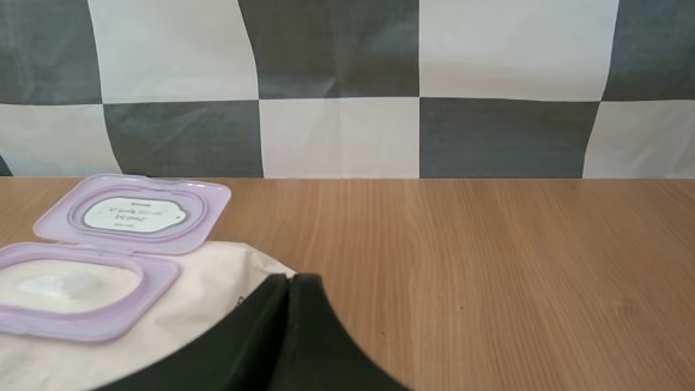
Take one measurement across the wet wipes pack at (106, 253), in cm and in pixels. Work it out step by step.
Real size ≈ 13.8 cm
Opposite edges: (3, 330), (204, 182)
Size in pixels = √((204 − 3)² + (330 − 182)²) = 250 px
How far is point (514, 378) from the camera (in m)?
0.263
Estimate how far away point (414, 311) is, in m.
0.310
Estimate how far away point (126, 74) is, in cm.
44.8
